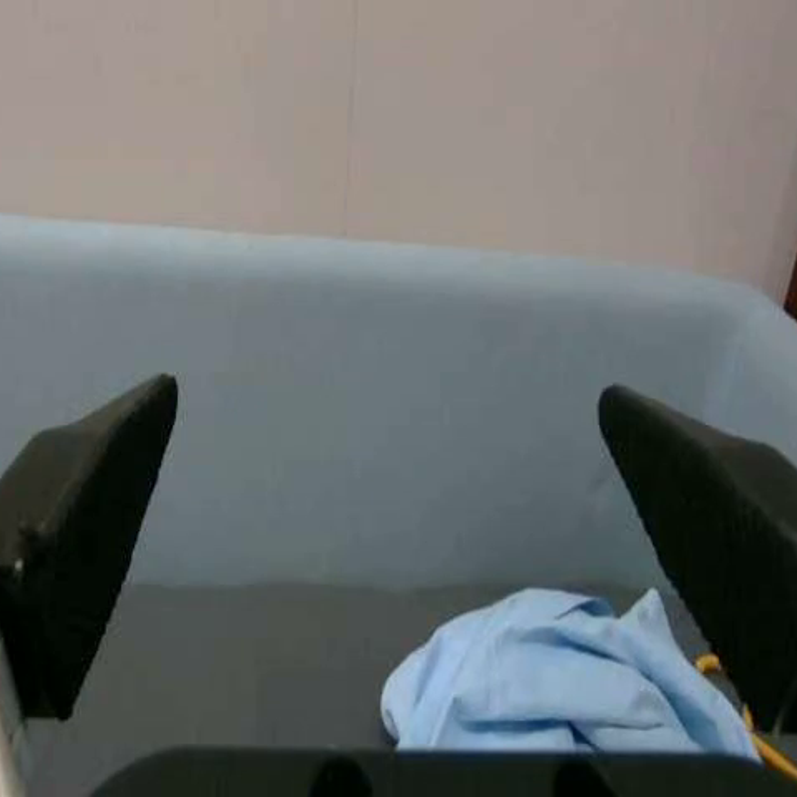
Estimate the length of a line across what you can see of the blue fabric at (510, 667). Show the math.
Physical span ≈ 28.4 cm
Endpoints: (400, 664), (700, 674)
Span in pixels = sqrt((700 - 400)^2 + (674 - 664)^2) = 300 px
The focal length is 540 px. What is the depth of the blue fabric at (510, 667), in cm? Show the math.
Depth = focal length * physical span / span in pixels = 540 * 28.4 / 300 = 51.1 cm
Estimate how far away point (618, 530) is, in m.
0.83
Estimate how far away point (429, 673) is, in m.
0.53
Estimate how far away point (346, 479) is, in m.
0.78
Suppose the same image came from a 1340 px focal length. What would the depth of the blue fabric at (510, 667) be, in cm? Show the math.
Depth = focal length * physical span / span in pixels = 1340 * 28.4 / 300 = 126.9 cm
